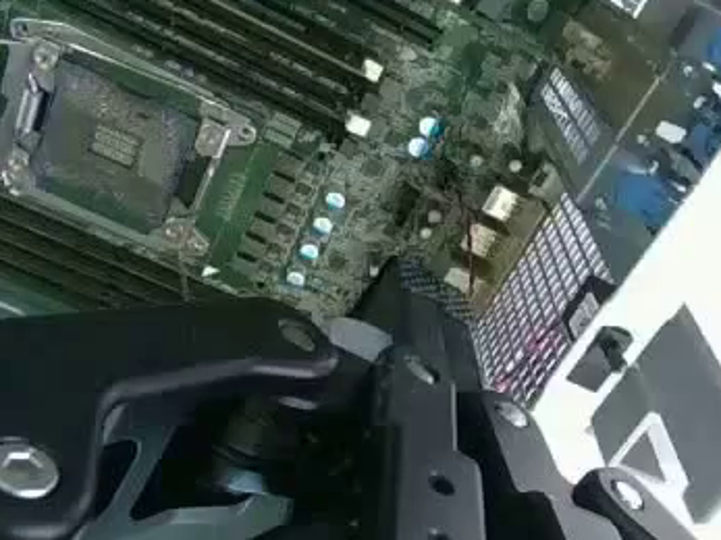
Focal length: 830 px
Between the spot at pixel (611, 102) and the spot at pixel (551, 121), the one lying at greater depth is the spot at pixel (551, 121).
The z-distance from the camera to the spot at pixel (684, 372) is 324 mm.
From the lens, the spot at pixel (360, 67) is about 329 mm away.
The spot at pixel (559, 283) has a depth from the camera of 274 mm.
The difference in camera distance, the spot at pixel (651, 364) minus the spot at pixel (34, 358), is 267 mm.
